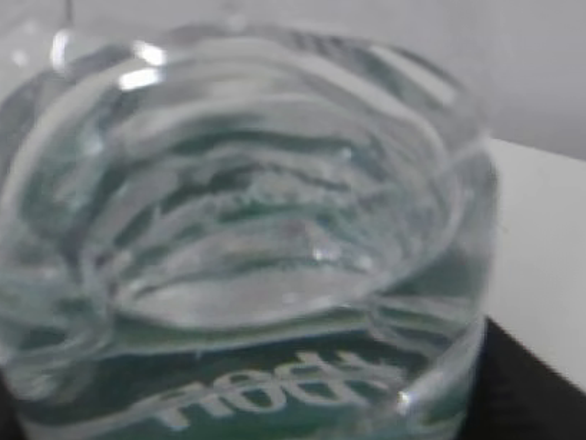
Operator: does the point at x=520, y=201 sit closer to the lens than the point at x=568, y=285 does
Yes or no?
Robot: no
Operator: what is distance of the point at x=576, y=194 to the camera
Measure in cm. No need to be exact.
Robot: I'd say 27 centimeters.
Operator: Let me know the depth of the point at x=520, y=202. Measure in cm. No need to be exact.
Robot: 26 centimeters or so.
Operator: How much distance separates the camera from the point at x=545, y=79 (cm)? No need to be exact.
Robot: It's roughly 29 centimeters from the lens.
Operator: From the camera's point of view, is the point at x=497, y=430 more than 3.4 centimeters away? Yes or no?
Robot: yes
